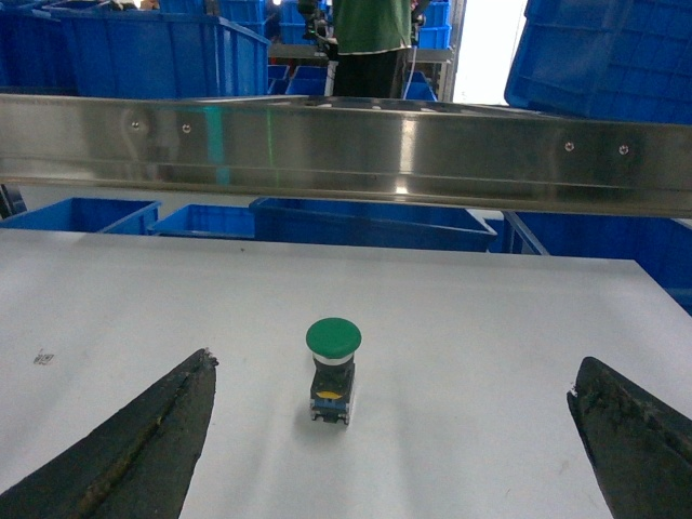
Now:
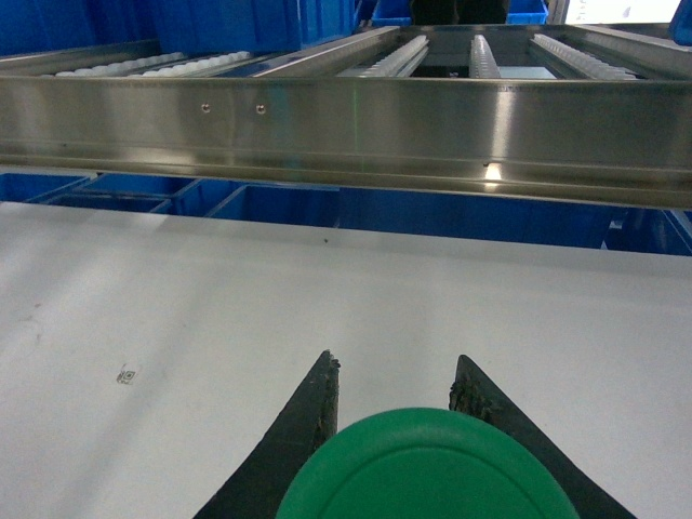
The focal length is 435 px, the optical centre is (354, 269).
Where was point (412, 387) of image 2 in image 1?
hidden
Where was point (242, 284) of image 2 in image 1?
[163, 284]
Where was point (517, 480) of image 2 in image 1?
on the gripper
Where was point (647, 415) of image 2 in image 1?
[503, 359]
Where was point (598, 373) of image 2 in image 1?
[468, 334]
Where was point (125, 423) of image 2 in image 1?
[44, 394]
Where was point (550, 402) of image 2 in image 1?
[432, 355]
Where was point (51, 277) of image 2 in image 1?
out of view
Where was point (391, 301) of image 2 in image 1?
[301, 291]
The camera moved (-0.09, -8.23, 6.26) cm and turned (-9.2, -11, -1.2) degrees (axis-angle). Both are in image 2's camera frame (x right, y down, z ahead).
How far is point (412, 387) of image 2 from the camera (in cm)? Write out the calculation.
In image 1: hidden, so can't triangulate
Depth ≈ 34.0 cm
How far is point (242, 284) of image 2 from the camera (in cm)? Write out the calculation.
In image 1: (163, 284)
Lens distortion: small
Corrected for the turn = (163, 284) rotated by (9.2, 11, 1.2) degrees = (255, 212)
Shift in y = 212 − 284 = -72 px
Pixels from centre = 212 − 269 = -57 px
Depth = (focal length × move down − pixels from centre × move ahead) / shift = (435 × (-8.23) − (-57) × 6.26) / (-72) = (-3580.05 − (-356.82)) / (-72) = -3223.23 / (-72) = 44.8 cm
